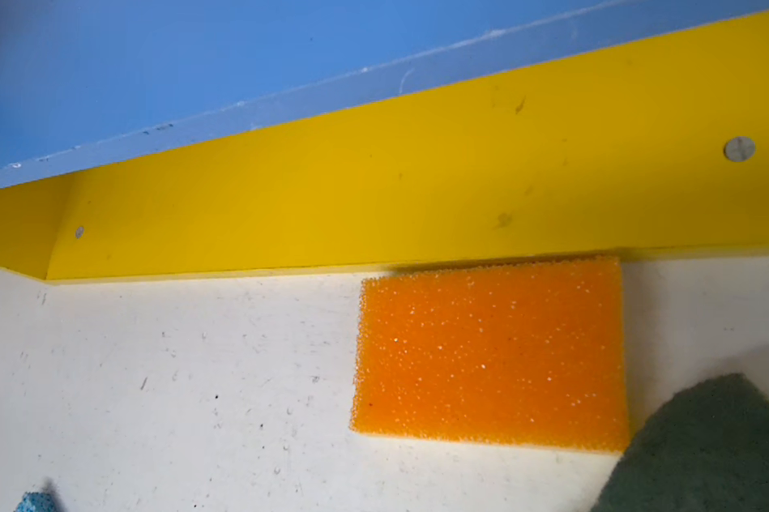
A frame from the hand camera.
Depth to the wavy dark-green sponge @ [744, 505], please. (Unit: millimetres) ~168 mm
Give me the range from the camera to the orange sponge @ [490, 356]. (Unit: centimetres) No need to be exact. ~23 cm
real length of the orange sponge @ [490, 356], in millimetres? ~112 mm
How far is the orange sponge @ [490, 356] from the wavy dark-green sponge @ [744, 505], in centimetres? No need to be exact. ~9 cm
